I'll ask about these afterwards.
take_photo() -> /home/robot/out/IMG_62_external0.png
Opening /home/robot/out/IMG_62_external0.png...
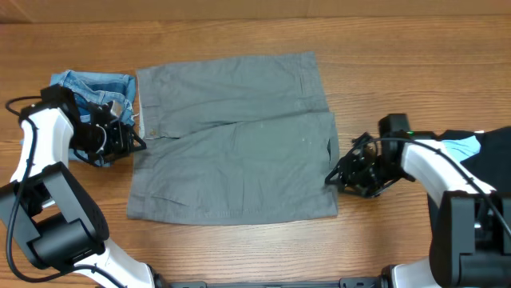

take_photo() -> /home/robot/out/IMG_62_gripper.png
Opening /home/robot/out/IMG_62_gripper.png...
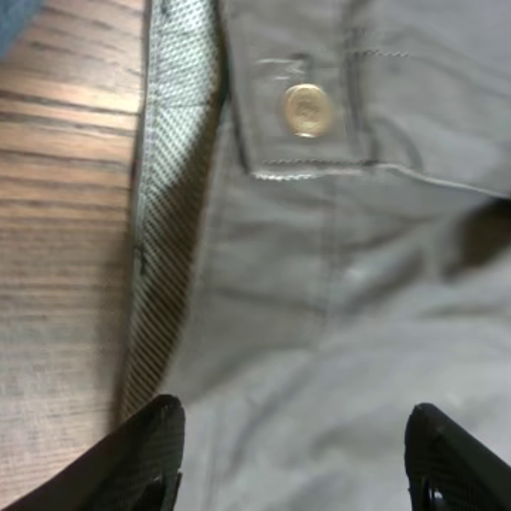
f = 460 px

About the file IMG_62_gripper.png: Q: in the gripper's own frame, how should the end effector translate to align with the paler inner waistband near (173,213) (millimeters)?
38 left, then 21 up
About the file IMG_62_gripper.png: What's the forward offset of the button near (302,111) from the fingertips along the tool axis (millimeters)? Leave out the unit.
83
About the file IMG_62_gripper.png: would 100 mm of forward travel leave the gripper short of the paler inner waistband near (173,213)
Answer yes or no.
No.
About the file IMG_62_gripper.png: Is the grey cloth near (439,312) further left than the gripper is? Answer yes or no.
No.
